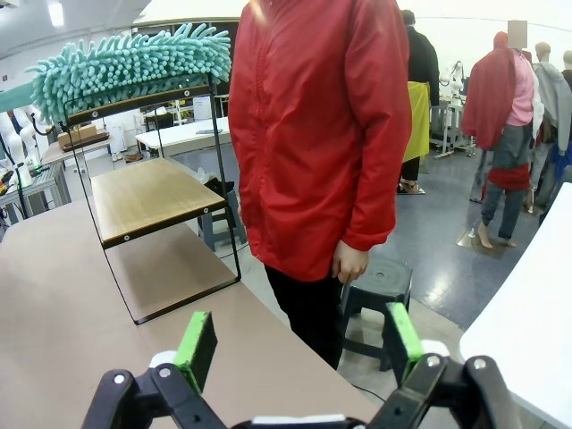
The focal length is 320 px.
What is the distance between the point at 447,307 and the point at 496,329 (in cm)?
131.8

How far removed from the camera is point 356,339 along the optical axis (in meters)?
1.427

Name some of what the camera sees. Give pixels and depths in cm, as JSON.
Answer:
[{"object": "stool", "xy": [380, 281], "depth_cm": 122.3}]

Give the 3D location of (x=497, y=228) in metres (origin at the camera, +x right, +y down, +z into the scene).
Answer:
(1.727, 0.038, 2.245)

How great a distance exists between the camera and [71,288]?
568 millimetres

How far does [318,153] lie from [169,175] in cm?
31.1

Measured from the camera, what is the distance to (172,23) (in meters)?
5.418

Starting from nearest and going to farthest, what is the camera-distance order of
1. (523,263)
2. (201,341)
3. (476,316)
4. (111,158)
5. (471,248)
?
1. (201,341)
2. (523,263)
3. (476,316)
4. (471,248)
5. (111,158)

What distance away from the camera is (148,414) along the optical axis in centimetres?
8.9

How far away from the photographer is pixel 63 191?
86.78 inches

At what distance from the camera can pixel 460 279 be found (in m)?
1.767

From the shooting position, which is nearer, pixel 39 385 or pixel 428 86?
pixel 39 385

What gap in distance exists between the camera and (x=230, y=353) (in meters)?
0.431

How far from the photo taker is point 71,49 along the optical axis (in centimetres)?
31.6

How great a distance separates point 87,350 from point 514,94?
7.617 feet

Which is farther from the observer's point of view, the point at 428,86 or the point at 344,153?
the point at 428,86

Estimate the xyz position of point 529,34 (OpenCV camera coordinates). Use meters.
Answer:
(1.673, -1.302, 1.460)

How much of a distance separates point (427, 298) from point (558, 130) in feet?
6.633
